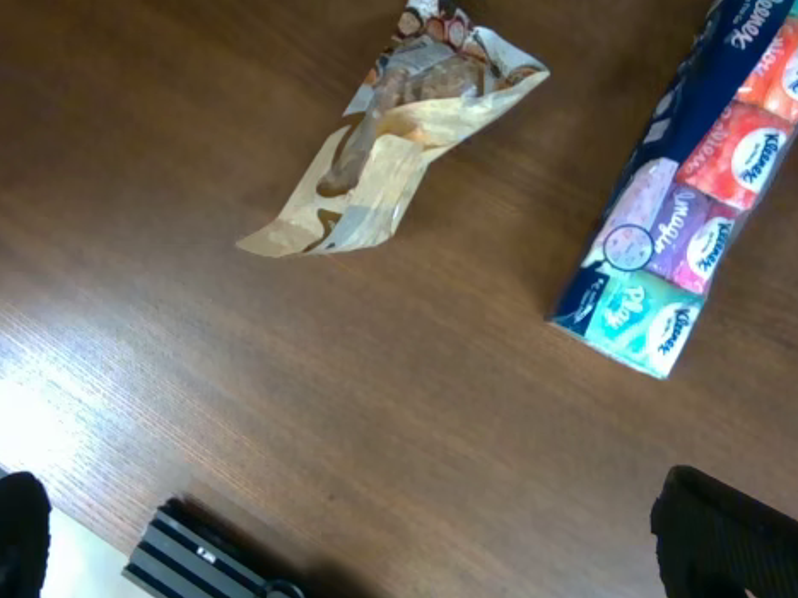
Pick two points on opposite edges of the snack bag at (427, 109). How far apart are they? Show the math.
Actual size ~ 16.7 cm
Edges: (327, 252), (485, 28)
Size in the image = sqrt((485 - 327)**2 + (252 - 28)**2) = 274 px
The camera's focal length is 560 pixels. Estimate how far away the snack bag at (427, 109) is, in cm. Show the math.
Distance from the camera = focal length * actual size / size in the image = 560 * 16.7 / 274 = 34.1 cm
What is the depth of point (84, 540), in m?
0.436
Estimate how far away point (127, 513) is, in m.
0.432
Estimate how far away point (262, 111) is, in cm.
41.4
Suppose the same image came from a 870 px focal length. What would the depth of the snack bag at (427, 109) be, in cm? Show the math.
Distance from the camera = focal length * actual size / size in the image = 870 * 16.7 / 274 = 53.0 cm
